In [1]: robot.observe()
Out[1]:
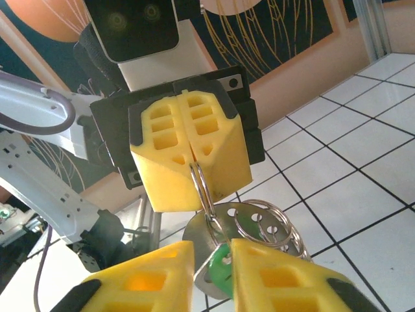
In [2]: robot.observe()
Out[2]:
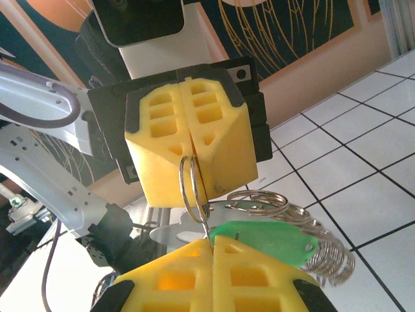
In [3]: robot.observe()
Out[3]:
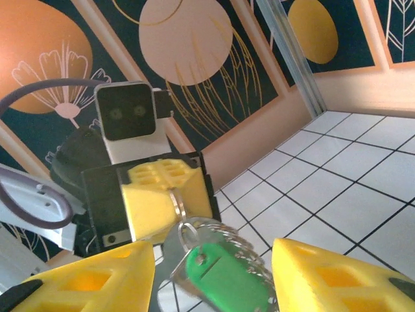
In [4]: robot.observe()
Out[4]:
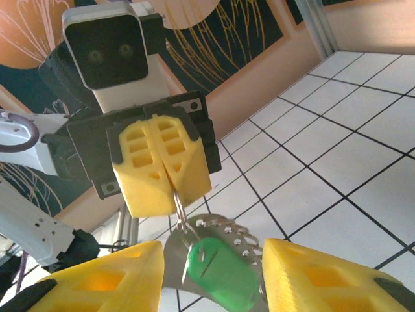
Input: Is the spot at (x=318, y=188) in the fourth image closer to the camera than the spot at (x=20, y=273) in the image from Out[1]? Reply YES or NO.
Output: YES.
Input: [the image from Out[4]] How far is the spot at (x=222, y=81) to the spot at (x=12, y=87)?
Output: 53.3 centimetres.
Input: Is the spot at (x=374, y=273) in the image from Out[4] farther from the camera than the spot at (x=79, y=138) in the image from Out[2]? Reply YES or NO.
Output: NO.
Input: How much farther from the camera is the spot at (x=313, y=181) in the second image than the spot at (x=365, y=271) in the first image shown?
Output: 15.8 centimetres.
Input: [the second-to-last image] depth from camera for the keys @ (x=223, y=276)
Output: 11.9 centimetres.
